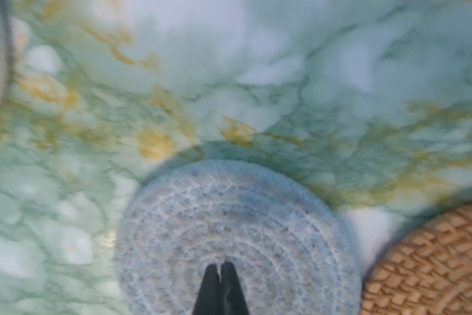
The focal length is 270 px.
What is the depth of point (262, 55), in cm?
9.5
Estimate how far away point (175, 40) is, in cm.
9.7
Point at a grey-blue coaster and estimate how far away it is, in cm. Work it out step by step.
Pixel: (220, 210)
Edge pixels: (118, 234), (360, 290)
Apparent size = sqrt((360 - 118)^2 + (290 - 234)^2) = 248 px
True size: about 10.2 cm
Distance = focal length * true size / apparent size = 270 * 10.2 / 248 = 11.1 cm
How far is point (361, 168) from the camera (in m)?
0.10
